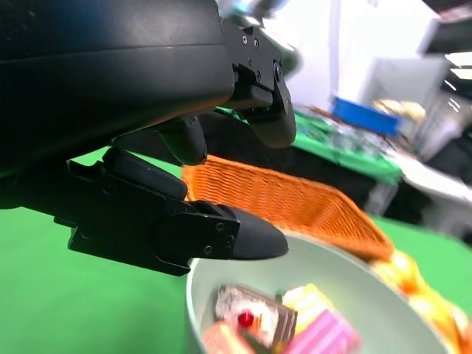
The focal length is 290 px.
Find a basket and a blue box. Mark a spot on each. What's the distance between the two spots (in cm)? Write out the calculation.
Basket: pixel (300, 206), depth ≈ 50.6 cm
Blue box: pixel (364, 117), depth ≈ 107.6 cm
Gap in the image plane ≈ 45.2 cm
Depth gap = 107.6 - 50.6 = 57.0 cm
Distance = √(gap in the image plane² + depth gap²) = √(45.2² + 57.0²) = 72.7 cm
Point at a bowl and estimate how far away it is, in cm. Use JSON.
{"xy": [389, 327], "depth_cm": 25.3}
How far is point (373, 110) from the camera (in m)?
1.059
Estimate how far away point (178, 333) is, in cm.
26.1
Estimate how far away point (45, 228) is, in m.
0.325
